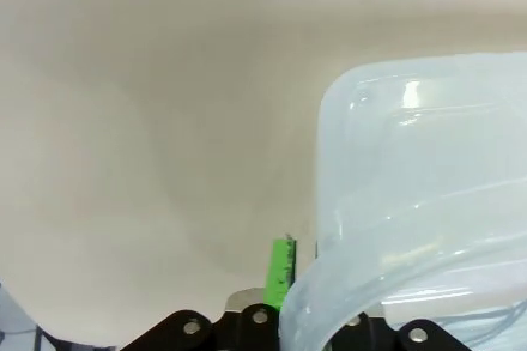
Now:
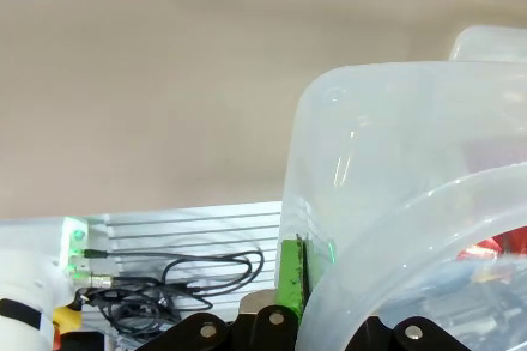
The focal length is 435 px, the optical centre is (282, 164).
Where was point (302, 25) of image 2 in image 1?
out of view
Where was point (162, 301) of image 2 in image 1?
out of view
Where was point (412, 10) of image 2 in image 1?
out of view
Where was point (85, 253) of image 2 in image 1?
hidden
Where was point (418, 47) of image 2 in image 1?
out of view
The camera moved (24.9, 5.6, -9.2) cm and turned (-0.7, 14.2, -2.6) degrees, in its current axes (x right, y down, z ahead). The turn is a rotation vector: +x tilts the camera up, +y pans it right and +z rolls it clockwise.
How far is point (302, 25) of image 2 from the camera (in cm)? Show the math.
In image 1: out of view, so can't triangulate
Estimated depth ≈ 31.9 cm
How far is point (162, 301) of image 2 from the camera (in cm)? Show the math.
In image 1: out of view, so can't triangulate
Estimated depth ≈ 71.4 cm
